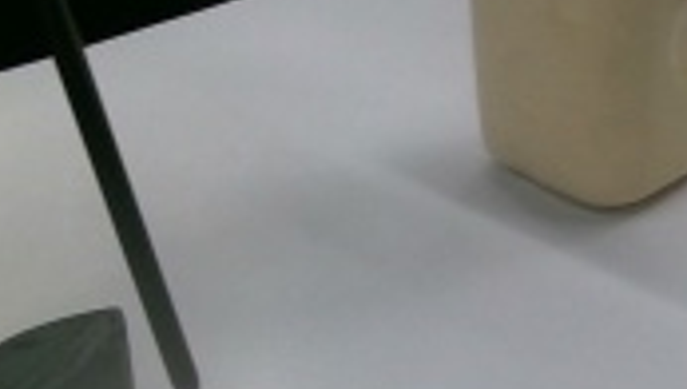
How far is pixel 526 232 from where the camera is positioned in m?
0.31

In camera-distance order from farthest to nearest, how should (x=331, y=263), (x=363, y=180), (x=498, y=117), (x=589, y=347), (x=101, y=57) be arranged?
(x=101, y=57)
(x=363, y=180)
(x=498, y=117)
(x=331, y=263)
(x=589, y=347)

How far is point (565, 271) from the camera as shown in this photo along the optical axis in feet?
0.94

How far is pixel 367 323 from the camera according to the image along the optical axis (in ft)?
0.92

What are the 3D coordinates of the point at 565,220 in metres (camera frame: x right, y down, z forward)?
(0.083, 0.009, 0.314)

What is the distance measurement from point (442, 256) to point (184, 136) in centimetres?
16.6

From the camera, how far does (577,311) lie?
26.6 centimetres

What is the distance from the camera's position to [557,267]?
0.948ft

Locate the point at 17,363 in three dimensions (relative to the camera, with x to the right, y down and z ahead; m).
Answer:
(-0.028, 0.015, 0.079)

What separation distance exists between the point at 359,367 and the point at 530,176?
0.12 meters

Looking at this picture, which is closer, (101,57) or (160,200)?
(160,200)

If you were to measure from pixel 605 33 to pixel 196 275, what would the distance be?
165 millimetres

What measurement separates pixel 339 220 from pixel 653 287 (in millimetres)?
124

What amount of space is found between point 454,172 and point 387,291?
0.08m

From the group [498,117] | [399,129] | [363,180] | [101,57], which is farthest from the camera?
[101,57]

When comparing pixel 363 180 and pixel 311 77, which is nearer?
pixel 363 180

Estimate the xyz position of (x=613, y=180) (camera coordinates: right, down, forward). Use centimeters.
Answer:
(9.6, -0.5, 30.0)

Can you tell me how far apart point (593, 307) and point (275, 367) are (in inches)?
4.02

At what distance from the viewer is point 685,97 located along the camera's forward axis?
0.967 feet

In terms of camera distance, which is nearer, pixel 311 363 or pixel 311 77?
pixel 311 363

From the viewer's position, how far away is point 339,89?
44.7 cm

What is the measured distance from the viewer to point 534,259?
294 mm

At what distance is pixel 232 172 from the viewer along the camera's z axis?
384 mm
